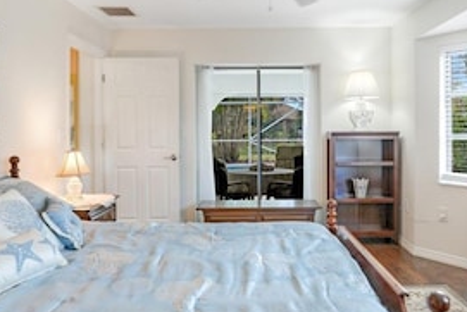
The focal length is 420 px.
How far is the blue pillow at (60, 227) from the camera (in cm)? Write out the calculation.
Edge pixels: (46, 200), (81, 247)
True span ≈ 33.3 cm
Span in the image = √((81 − 46)² + (247 − 200)²) = 59 px
Depth = focal length × true span ÷ span in the image = 420 × 33.3 ÷ 59 = 237.1 cm
